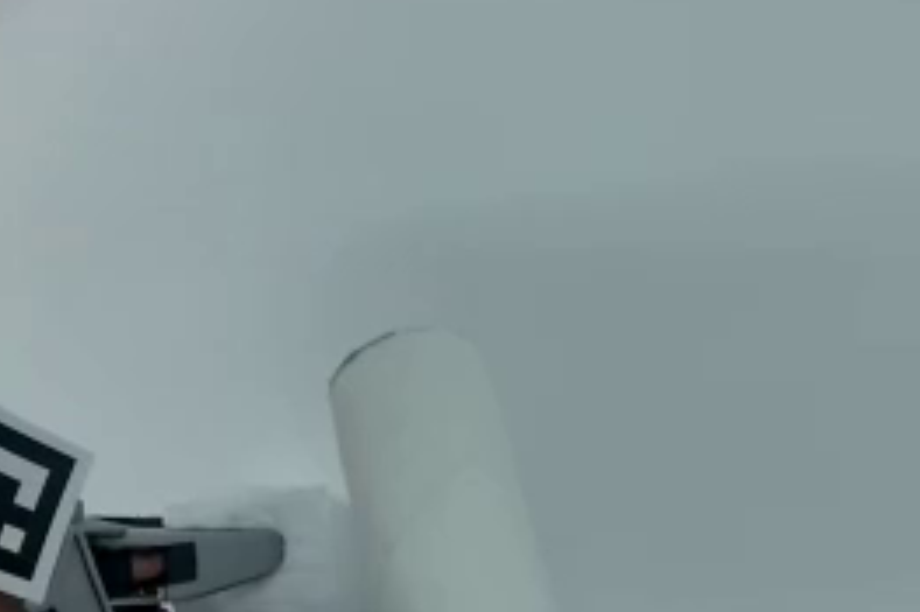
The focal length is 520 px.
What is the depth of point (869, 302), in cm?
26.5
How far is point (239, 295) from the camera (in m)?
0.369
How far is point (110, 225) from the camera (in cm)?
42.2
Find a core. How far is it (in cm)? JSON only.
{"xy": [425, 533], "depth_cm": 11.2}
